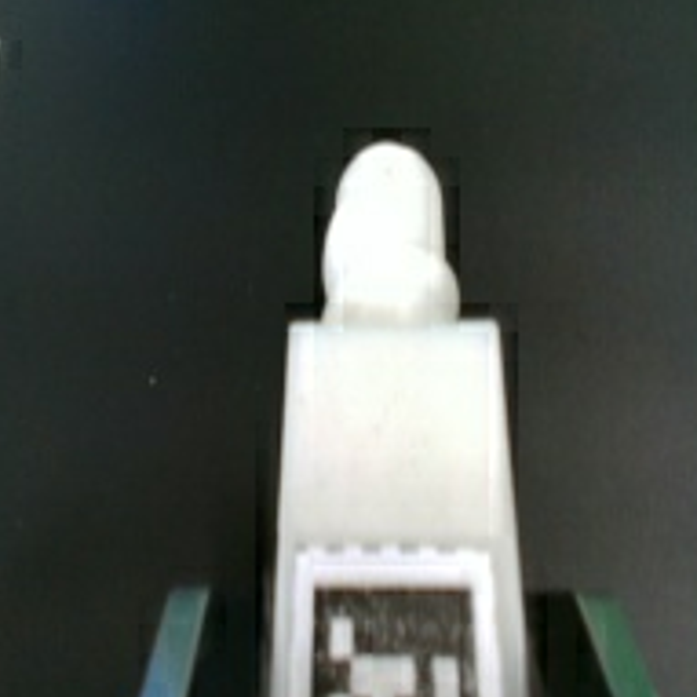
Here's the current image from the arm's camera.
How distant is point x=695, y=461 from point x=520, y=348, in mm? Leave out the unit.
32
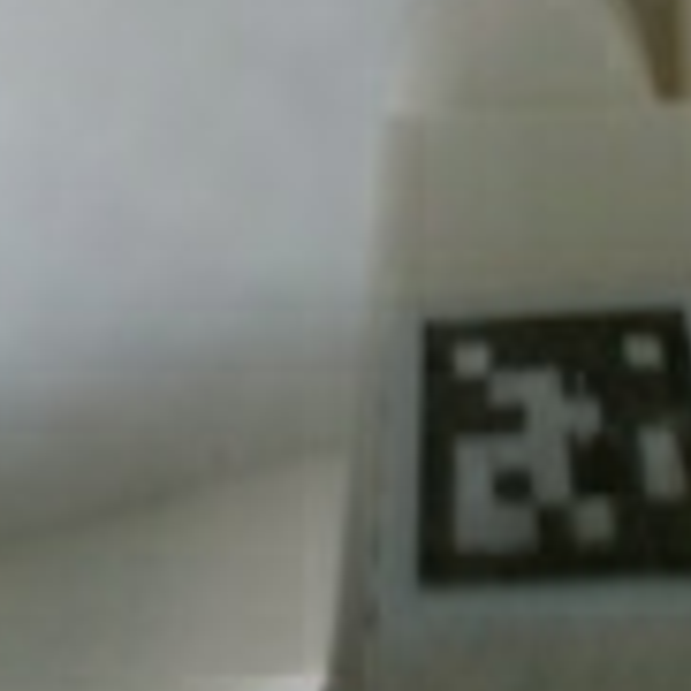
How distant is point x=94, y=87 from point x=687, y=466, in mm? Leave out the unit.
86
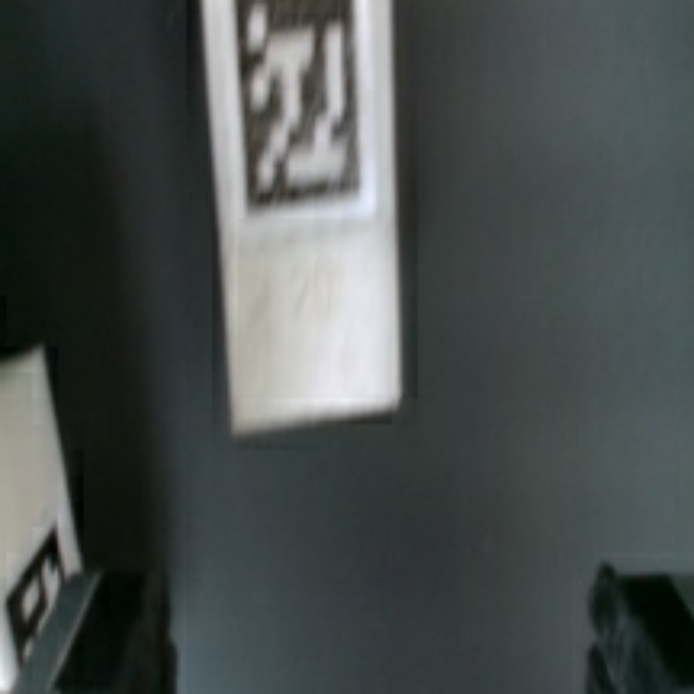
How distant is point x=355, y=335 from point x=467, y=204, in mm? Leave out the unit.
44
